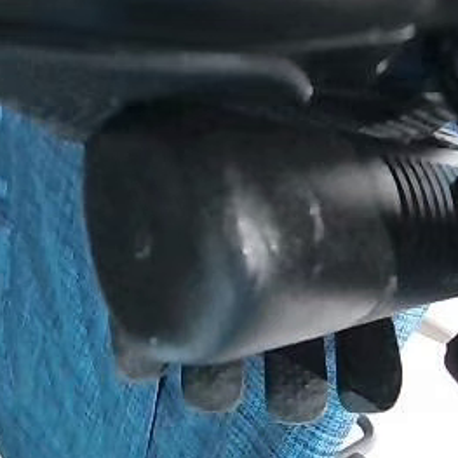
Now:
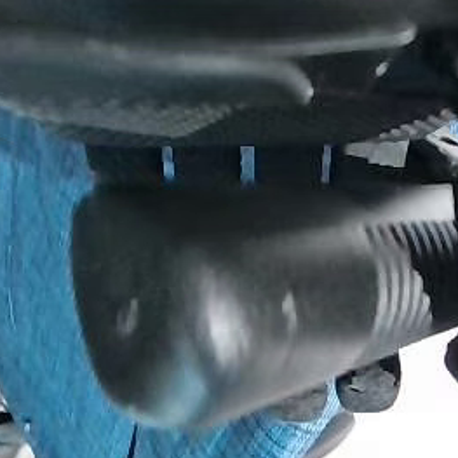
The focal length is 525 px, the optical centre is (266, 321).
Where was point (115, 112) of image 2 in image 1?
on the gripper
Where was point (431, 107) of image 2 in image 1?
on the gripper
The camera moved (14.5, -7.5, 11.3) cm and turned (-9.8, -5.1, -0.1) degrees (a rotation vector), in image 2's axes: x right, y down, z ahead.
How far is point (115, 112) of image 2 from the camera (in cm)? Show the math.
Same point in image 1: it moves with the camera, so can't triangulate
Depth ≈ 6.4 cm
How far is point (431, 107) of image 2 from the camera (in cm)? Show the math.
Same point in image 1: it moves with the camera, so can't triangulate
Depth ≈ 7.3 cm
